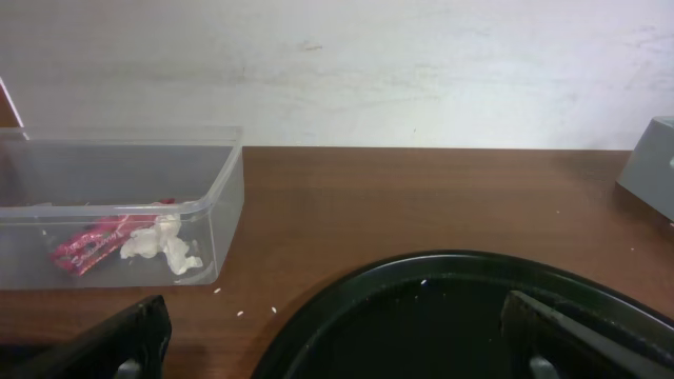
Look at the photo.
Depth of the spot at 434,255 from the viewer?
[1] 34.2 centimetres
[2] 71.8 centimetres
1

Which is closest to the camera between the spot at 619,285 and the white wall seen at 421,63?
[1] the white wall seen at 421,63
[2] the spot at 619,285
2

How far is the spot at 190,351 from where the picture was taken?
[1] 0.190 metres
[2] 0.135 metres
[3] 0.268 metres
3

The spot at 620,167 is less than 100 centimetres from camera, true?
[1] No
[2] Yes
2

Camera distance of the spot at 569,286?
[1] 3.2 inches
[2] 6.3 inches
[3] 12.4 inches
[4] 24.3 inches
3

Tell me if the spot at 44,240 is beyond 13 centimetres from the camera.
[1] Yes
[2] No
1

